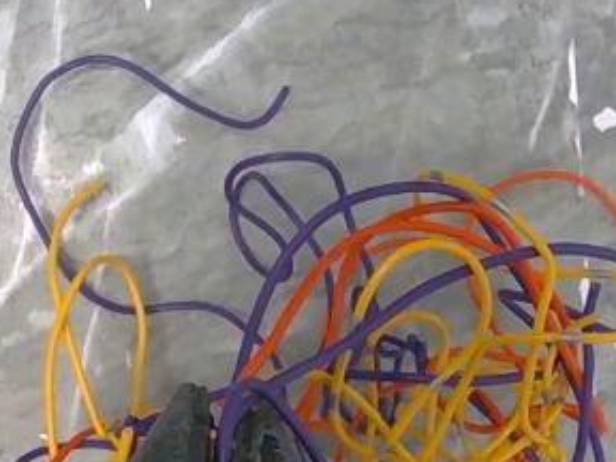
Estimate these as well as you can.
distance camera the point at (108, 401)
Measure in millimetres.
235mm, roughly.
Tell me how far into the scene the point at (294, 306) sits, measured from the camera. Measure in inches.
Maybe 8.8in.
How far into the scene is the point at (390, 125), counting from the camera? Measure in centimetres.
24.6cm or so.
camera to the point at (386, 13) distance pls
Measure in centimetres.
Looks like 24.5cm.
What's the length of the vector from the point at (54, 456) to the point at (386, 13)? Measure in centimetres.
Around 14.3cm.
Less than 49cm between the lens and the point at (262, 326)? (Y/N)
Y
